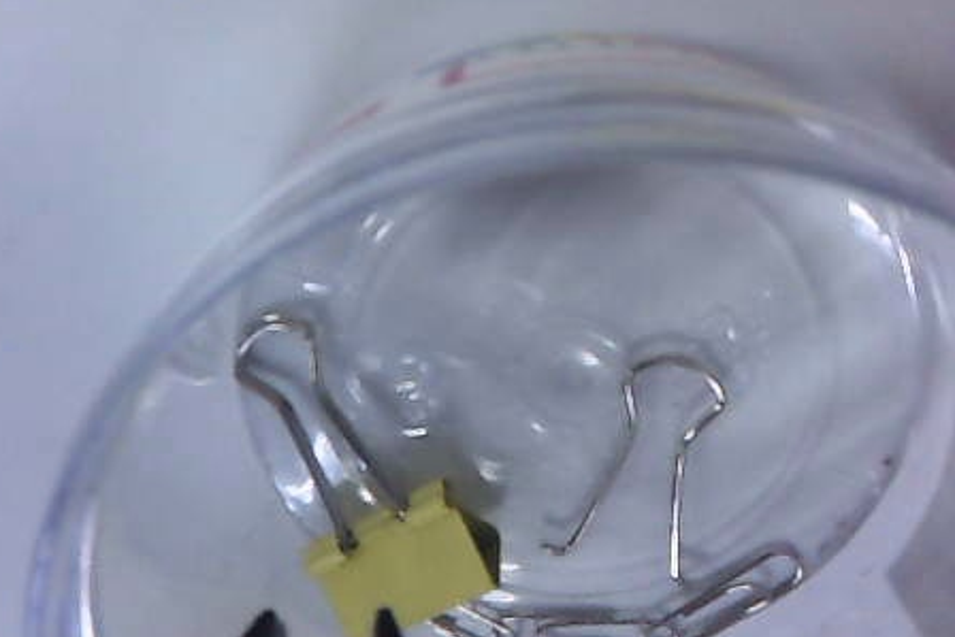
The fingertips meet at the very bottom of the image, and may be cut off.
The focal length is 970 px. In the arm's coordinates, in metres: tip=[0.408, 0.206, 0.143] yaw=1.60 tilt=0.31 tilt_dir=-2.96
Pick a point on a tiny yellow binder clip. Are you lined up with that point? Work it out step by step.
Tiny yellow binder clip: at (418, 557)
Spot straight below the gripper: (386, 408)
Offset right in the picture ≈ 0.007 m
Offset up in the picture ≈ -0.016 m
Picture right, in the arm's axes = (cos(yaw), sin(yaw)) = (cos(1.60), sin(1.60)) = (-0.029, 1.000)
Picture up, in the arm's axes = (-sin(yaw), cos(yaw)) = (-1.000, -0.029)
Move = offset right × picture right + offset up × picture up = 0.007 × (-0.029, 1.000) + (-0.016) × (-1.000, -0.029) = (0.016, 0.007) m
New position = tip + move = (0.408, 0.206) + (0.016, 0.007) = (0.424, 0.213) m
Length of the move = √(0.016² + 0.007²) = 0.017 m
Lined up (within 0.02 m)? 0.017 < 0.02, so yes
